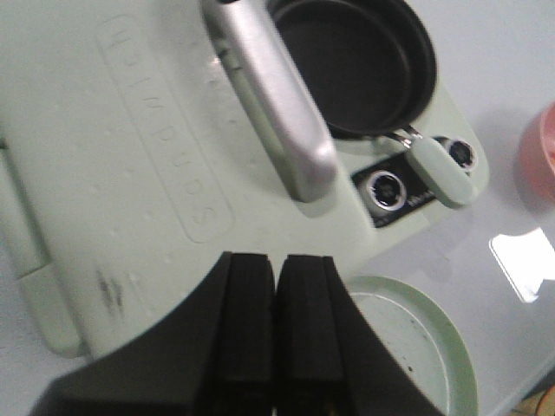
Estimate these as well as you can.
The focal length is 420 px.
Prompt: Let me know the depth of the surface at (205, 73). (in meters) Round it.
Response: ~0.27 m

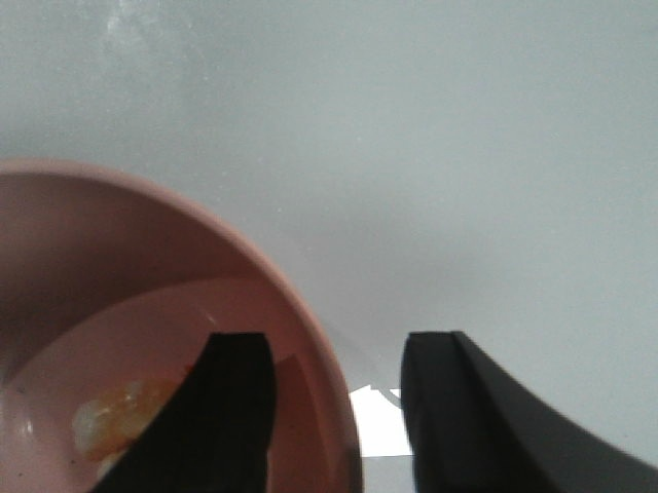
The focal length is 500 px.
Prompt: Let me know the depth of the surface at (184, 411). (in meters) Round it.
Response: ~0.09 m

